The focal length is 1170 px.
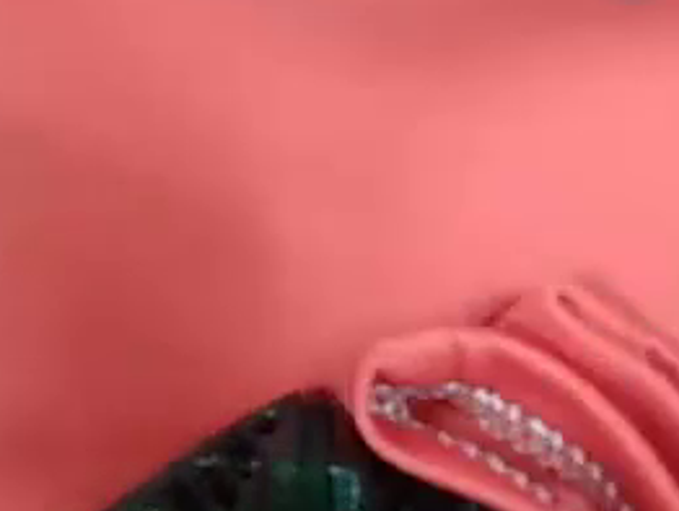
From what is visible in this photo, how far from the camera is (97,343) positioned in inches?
5.24

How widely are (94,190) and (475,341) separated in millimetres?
44

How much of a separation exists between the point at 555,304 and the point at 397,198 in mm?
21

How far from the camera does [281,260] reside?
13.0cm

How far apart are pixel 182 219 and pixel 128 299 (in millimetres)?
11

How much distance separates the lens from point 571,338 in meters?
0.126

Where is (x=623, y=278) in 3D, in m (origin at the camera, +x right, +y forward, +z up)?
(0.031, 0.126, -0.003)

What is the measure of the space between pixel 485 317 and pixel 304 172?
0.083 feet

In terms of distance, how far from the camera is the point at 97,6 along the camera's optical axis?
12.3cm

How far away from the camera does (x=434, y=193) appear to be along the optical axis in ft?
0.414

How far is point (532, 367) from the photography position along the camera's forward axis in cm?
12.5

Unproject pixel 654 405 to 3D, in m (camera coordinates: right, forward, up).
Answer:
(0.034, 0.125, -0.016)

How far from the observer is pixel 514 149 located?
124mm

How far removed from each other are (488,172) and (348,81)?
1.8 cm

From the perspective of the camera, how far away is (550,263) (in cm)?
12.6

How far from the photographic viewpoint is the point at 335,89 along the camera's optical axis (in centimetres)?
12.4

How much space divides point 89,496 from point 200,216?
0.117ft

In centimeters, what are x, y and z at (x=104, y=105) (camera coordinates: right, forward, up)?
(-2.5, 12.6, 1.6)
